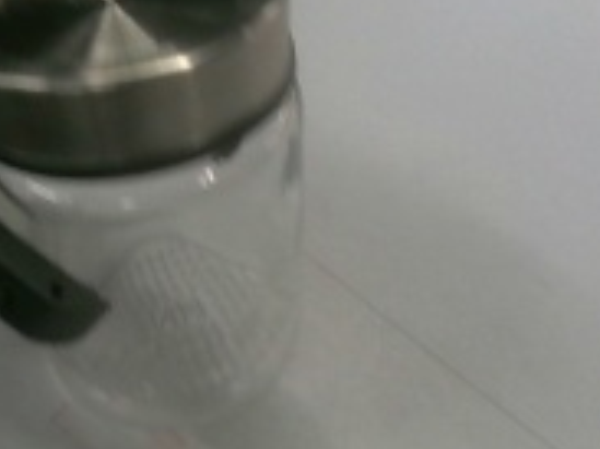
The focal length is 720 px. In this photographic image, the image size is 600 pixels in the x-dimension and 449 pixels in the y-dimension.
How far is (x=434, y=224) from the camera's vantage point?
0.300 m

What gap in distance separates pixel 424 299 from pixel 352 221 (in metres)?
0.046

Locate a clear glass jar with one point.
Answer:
(152,263)

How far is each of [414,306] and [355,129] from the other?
10.1cm

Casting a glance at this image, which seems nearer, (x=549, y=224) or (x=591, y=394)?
(x=591, y=394)

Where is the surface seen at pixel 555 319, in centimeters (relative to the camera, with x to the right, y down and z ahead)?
(8.9, 3.4, 26.9)

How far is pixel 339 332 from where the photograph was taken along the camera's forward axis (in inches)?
10.43

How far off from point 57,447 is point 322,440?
0.090 m

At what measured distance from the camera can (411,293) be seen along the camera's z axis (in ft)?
0.907

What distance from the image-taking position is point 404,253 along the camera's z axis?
289mm

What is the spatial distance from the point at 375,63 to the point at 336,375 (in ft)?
0.592

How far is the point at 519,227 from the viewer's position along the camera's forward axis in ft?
0.981

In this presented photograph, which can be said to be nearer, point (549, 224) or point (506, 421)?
point (506, 421)

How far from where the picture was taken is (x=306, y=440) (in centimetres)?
23.6

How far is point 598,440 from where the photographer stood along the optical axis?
0.782ft

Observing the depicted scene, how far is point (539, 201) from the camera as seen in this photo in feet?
1.010

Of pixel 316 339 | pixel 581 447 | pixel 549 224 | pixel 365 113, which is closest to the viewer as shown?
pixel 581 447

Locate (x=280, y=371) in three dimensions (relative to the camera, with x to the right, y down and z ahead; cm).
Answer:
(-0.8, 5.2, 25.3)
